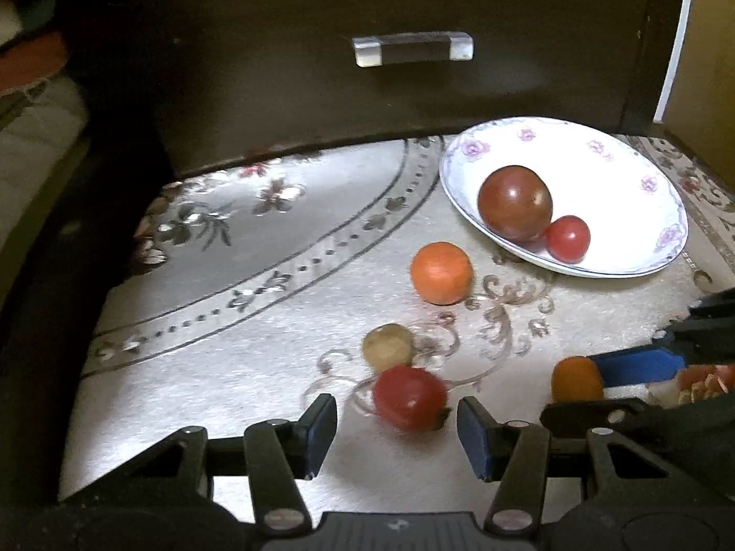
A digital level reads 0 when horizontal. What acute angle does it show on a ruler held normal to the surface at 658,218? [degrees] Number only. 44
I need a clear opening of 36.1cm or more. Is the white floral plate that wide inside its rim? No
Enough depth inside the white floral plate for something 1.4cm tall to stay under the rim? Yes
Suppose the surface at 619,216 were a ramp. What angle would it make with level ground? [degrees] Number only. 9
